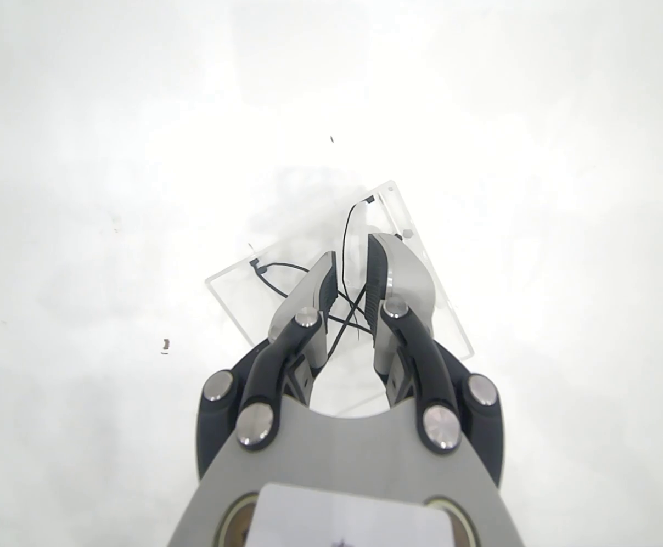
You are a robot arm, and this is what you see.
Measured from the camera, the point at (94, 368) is 7.4 inches away.
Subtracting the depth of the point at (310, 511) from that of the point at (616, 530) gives 7.0 inches.
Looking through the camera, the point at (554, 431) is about 7.4 inches away.
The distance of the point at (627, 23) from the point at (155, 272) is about 11.4 inches.
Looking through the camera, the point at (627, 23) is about 3.8 inches away.
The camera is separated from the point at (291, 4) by 4.2 inches.
